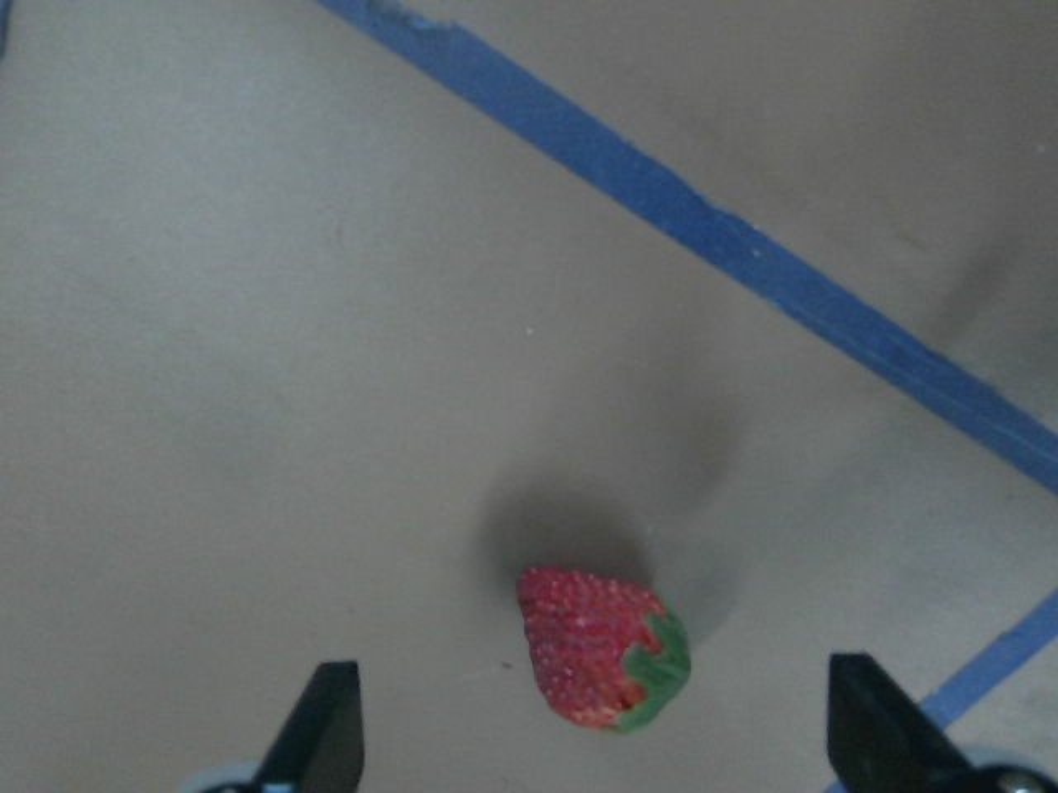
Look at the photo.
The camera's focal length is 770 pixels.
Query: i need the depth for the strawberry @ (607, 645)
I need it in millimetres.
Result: That's 151 mm.
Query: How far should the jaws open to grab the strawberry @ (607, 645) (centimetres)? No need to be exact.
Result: About 3 cm.
